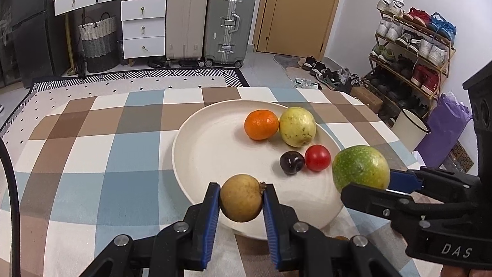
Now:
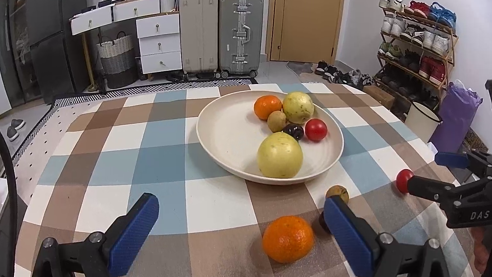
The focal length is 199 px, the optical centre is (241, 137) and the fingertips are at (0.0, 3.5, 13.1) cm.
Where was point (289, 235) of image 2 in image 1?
out of view
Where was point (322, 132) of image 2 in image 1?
[324, 162]
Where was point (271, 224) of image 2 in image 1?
out of view
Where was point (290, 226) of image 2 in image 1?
out of view
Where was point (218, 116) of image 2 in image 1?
[200, 133]
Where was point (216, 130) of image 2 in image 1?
[197, 151]
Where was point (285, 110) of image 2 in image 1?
[282, 130]
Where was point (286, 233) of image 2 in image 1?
out of view
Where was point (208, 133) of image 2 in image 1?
[187, 157]
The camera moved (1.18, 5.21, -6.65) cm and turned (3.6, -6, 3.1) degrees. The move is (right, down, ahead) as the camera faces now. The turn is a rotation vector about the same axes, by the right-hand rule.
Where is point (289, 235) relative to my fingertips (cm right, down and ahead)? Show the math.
In image 1: out of view, so can't triangulate
Depth: about 15.7 cm
Right of the camera: about 4.3 cm
Down from the camera: about 8.7 cm
From the fingertips = (right, down, depth) - fingertips = (4.3, 8.7, 15.7) - (0.0, 3.5, 13.1) = (4.3, 5.2, 2.6) cm
Would closing now pinch that exact spot? no
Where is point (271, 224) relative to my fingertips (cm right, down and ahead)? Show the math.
In image 1: out of view, so can't triangulate
Depth: about 17.7 cm
Right of the camera: about 3.0 cm
Down from the camera: about 8.4 cm
From the fingertips = (right, down, depth) - fingertips = (3.0, 8.4, 17.7) - (0.0, 3.5, 13.1) = (3.0, 4.9, 4.6) cm
Would closing now pinch that exact spot? no
